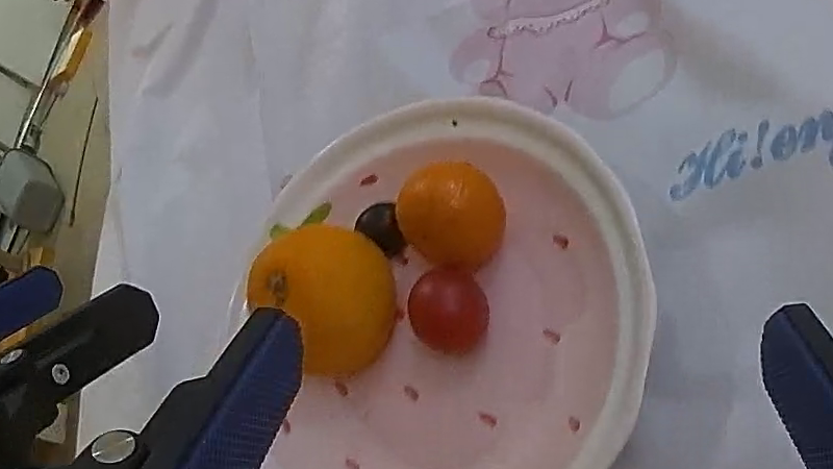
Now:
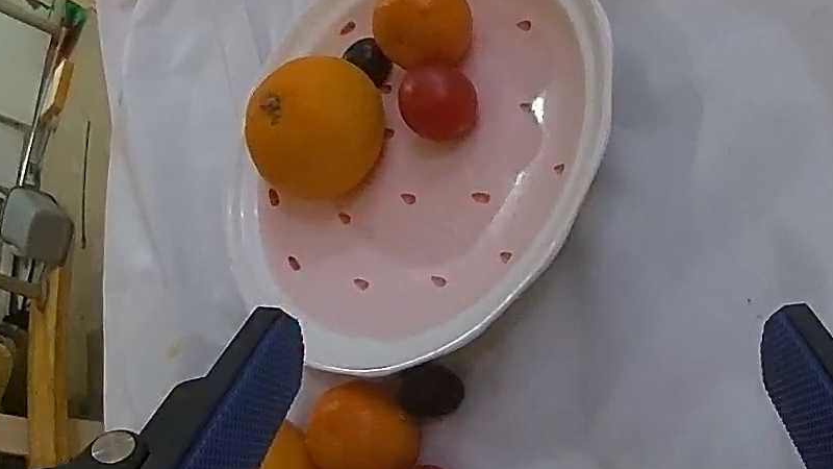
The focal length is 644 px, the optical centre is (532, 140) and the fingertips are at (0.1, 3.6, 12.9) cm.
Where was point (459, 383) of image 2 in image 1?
out of view
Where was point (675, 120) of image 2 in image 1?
[701, 400]
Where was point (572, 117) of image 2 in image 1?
[598, 371]
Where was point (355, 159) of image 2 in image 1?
[359, 353]
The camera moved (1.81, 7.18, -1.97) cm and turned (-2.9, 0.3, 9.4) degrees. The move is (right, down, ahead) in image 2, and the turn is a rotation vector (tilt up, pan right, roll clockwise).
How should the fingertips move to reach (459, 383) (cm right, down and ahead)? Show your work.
In image 1: out of view, so can't triangulate
Depth: about 21.9 cm
Right of the camera: about -2.6 cm
Down from the camera: about 8.7 cm
From the fingertips = (right, down, depth) - fingertips = (-2.6, 8.7, 21.9) - (0.1, 3.6, 12.9) = (-2.7, 5.1, 9.0) cm
Between the fingers? no
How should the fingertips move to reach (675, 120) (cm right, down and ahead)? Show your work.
In image 1: (701, 400)
Lens distortion: too large to triangulate
Depth: about 21.1 cm
Right of the camera = (x - centre x) * depth / focal length = (675 - 532) * 21.1 / 644 = 4.7 cm
Down from the camera = (y - centre y) * depth / focal length = (120 - 140) * 21.1 / 644 = -0.7 cm
From the fingertips = (right, down, depth) - fingertips = (4.7, -0.7, 21.1) - (0.1, 3.6, 12.9) = (4.6, -4.3, 8.2) cm
Between the fingers? no
